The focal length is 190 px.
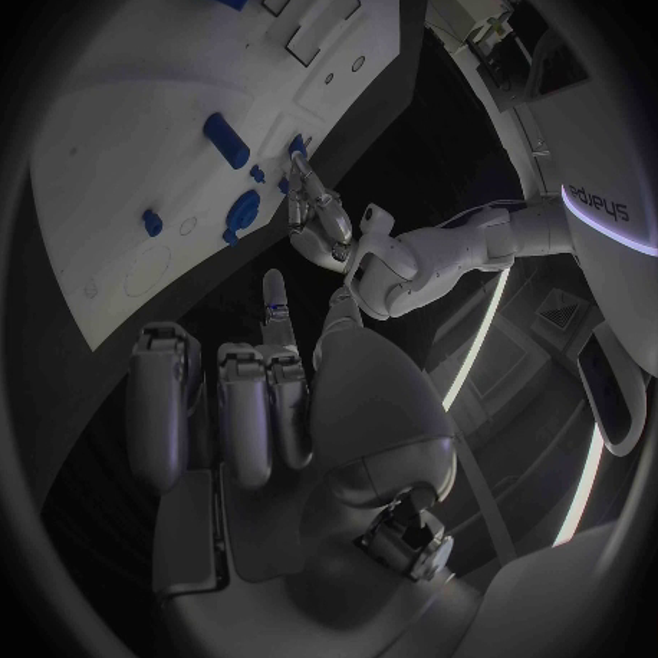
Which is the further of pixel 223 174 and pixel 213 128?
pixel 223 174

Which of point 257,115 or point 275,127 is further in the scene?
point 275,127

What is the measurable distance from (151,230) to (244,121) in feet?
0.38

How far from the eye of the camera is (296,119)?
0.18m

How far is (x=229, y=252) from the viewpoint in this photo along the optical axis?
0.34m

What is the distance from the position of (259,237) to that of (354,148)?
1.190ft

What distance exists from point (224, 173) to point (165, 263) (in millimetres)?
111

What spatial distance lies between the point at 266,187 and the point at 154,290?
0.691ft

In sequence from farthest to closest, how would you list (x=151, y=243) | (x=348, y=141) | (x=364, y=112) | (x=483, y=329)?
(x=483, y=329) → (x=348, y=141) → (x=364, y=112) → (x=151, y=243)

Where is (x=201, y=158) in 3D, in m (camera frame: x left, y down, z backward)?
(0.098, -0.107, -0.107)

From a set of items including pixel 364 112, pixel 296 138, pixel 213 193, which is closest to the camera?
pixel 213 193

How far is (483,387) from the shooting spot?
6.637ft

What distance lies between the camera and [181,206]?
4.98 inches

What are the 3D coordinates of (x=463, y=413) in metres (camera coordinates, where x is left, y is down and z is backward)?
(-1.797, 0.895, -2.139)

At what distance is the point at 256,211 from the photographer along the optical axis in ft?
0.86

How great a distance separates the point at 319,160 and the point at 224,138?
337mm

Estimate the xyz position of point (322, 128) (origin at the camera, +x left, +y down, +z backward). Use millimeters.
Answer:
(7, -261, -249)

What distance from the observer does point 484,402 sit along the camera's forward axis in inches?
76.71

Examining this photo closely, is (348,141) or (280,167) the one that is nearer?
(280,167)

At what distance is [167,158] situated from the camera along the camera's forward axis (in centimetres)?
7.9

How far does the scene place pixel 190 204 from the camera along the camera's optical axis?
0.450ft

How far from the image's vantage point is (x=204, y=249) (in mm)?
241

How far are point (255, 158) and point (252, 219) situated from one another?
0.09 metres
